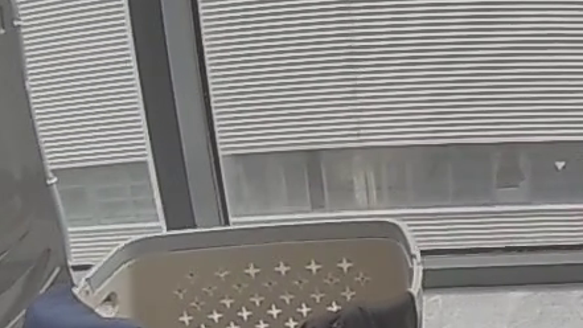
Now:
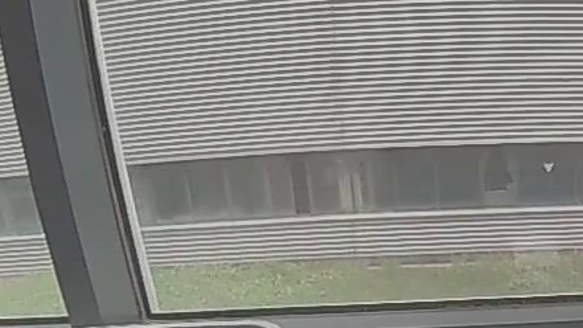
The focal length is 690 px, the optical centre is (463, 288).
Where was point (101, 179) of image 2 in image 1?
[203, 137]
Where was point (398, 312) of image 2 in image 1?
[452, 256]
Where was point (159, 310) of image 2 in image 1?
hidden
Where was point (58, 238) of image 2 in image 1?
[171, 185]
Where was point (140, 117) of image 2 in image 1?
[237, 85]
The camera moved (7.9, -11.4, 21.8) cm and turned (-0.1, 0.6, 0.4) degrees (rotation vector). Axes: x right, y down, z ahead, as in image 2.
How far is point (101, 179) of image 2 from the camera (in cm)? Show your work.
In image 1: (203, 137)
Lens distortion: too large to triangulate
Depth ~ 108.1 cm
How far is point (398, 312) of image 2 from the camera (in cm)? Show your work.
In image 1: (452, 256)
Lens distortion: small
Without the rotation = (452, 256) rotated by (0.1, -0.6, -0.4) degrees = (445, 255)
Shift in y = 255 - 312 = -57 px
Pixels from centre = 255 - 288 = -33 px
Depth = (focal length * move down - pixels from centre * move ahead) / shift = (690 * (-11.4) - (-33) * 21.8) / (-57) = (-7866 - (-719.4)) / (-57) = -7146.6 / (-57) = 125.4 cm
